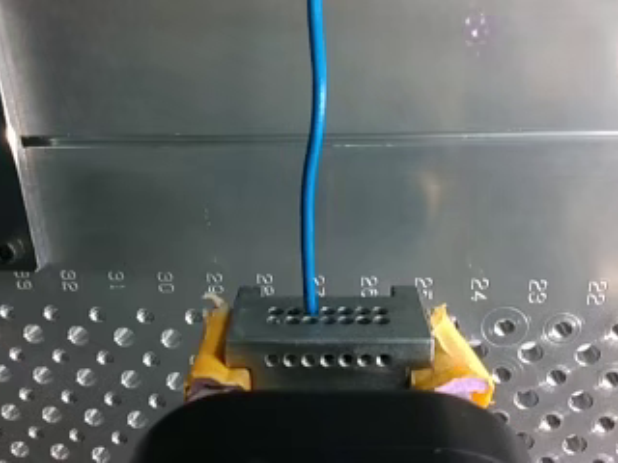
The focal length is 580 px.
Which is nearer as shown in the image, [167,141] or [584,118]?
[584,118]

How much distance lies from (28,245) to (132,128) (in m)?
0.06

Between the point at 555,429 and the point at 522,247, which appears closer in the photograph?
the point at 522,247

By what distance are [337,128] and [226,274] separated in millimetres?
71

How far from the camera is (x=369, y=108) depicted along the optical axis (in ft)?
0.64

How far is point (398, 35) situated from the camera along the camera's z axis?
0.19 m

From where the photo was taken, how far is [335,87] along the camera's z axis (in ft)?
0.64

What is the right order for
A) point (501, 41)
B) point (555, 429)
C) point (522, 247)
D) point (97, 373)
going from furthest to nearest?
point (97, 373) → point (555, 429) → point (522, 247) → point (501, 41)

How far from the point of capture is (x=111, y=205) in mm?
221

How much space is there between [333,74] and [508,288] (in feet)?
0.32

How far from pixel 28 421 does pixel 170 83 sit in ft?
0.55

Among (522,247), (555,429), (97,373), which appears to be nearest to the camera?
(522,247)

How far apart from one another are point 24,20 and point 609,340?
235 mm

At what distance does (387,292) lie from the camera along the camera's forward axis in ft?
0.71

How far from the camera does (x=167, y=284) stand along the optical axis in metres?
0.23

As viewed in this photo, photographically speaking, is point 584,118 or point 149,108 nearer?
point 584,118

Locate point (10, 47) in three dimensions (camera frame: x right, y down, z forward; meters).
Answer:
(-0.104, -0.064, 0.207)

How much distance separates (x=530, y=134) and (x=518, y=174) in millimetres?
14

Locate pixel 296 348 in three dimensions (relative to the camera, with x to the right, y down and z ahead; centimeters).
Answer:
(-0.2, 2.3, 11.5)

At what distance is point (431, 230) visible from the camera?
206 mm

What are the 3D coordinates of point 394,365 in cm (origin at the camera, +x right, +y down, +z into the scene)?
(1.7, 2.7, 11.4)

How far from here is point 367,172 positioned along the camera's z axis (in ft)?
0.67

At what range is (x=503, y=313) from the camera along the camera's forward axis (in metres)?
0.21
